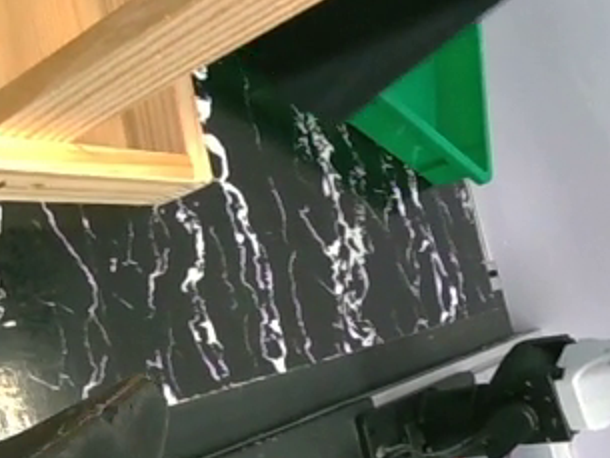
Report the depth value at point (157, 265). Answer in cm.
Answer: About 51.2 centimeters from the camera.
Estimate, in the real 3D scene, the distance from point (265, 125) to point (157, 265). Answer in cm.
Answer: Approximately 17.4 centimeters.
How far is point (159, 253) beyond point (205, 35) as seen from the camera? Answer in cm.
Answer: 19.1 centimeters behind.
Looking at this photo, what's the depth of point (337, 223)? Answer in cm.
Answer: 67.5 centimeters or so.
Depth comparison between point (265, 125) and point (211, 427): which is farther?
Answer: Point (265, 125).
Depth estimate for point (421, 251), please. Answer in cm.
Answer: Somewhere near 77.2 centimeters.
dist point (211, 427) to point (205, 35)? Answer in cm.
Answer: It's about 27.8 centimeters.
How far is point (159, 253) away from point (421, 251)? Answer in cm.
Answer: I get 33.0 centimeters.
